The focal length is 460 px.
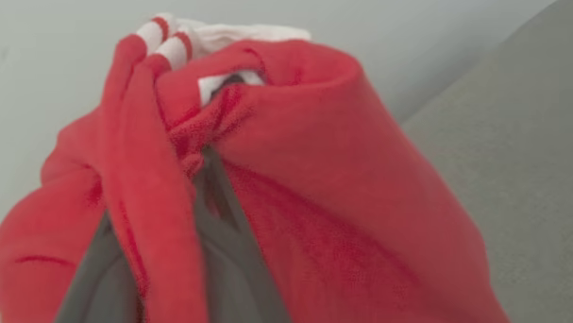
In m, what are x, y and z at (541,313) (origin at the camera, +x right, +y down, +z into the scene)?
(0.194, 0.116, 0.402)

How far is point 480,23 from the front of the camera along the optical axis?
70.7cm

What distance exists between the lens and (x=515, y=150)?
20.71 inches

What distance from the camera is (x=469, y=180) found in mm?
506

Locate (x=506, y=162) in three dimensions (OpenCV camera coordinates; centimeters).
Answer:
(22.0, 0.0, 51.7)

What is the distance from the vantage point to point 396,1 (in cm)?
58.6

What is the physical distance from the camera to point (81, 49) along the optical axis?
392mm

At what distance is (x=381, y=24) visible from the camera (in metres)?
0.594

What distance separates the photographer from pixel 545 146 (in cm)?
52.3

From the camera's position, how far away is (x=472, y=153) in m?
0.533

